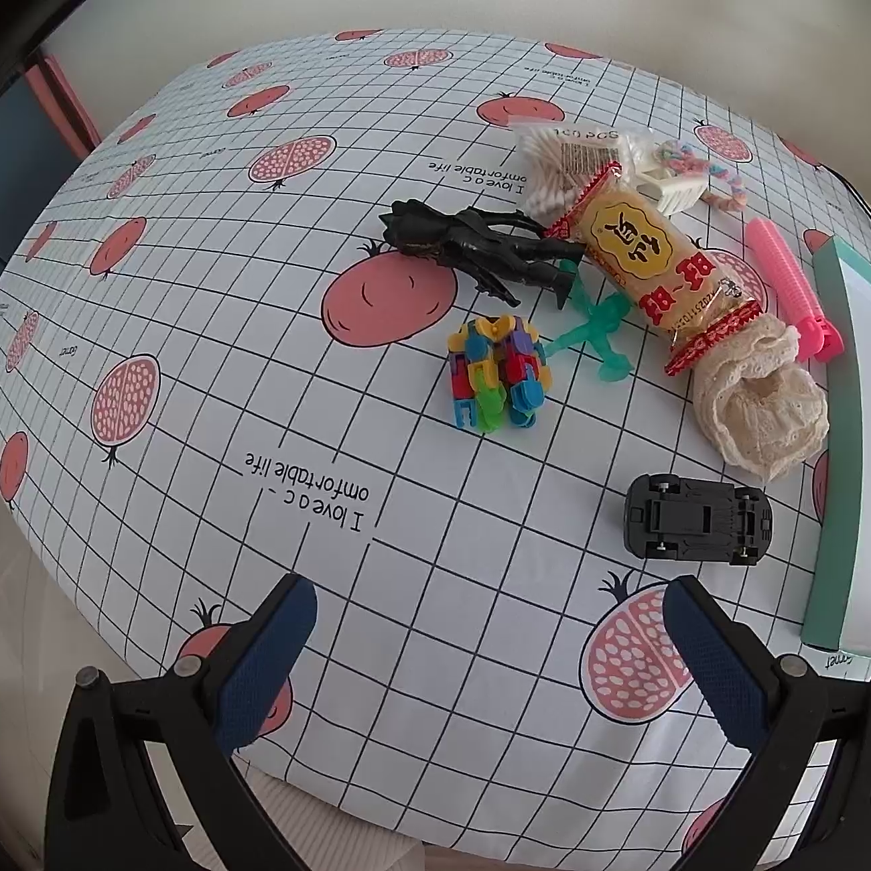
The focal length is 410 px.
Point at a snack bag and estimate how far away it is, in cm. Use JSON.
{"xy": [691, 301], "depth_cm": 15.3}
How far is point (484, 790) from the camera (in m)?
0.146
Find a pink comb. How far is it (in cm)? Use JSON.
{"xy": [818, 340], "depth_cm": 17.6}
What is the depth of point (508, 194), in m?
0.217
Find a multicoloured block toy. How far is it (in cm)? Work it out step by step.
Pixel: (498, 367)
Opposite edges: (493, 318), (504, 411)
Size in pixels = √((504 - 493)² + (411 - 318)²) = 94 px
Physical size ≈ 3.8 cm
Distance from the camera = focal length × physical size / size in pixels = 410 × 3.8 / 94 = 16.6 cm
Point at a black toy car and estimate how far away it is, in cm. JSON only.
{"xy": [673, 518], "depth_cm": 15.0}
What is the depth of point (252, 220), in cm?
21.1
